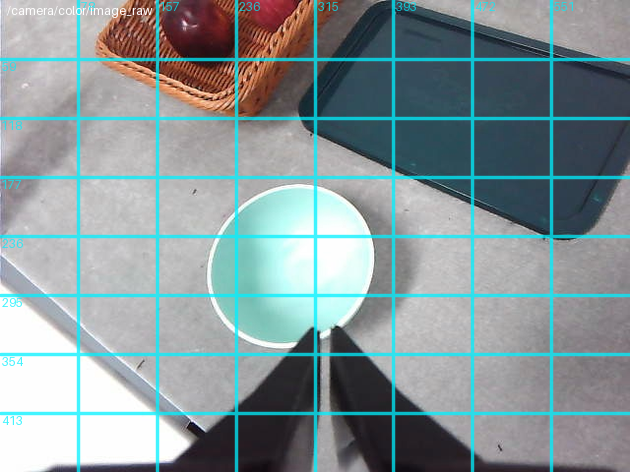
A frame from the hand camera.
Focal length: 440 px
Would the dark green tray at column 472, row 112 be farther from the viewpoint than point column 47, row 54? Nope
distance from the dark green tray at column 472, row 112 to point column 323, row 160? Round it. Around 13 centimetres
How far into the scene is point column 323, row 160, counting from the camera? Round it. Around 40 centimetres
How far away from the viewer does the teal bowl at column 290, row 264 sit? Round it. Around 37 centimetres
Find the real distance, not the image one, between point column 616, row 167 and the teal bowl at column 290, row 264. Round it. Around 26 centimetres
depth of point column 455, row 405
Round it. Around 30 centimetres
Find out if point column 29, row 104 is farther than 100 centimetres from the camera Nope
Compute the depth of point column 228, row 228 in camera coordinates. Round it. Around 33 centimetres
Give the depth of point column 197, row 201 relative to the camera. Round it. Around 42 centimetres
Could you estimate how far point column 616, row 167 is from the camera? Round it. Around 33 centimetres
